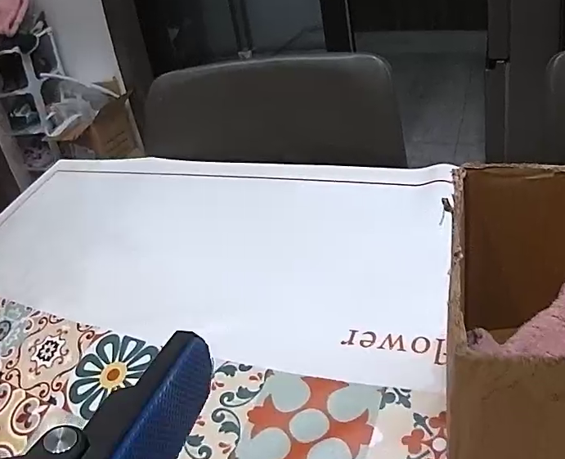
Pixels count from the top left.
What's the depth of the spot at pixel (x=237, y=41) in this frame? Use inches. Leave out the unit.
62.7

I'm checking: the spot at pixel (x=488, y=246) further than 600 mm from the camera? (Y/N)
N.

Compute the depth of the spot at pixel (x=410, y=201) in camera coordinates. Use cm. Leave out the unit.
51.6

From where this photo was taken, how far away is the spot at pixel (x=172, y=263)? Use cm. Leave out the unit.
51.8

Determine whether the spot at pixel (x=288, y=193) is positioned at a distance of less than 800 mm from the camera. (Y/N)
Y.

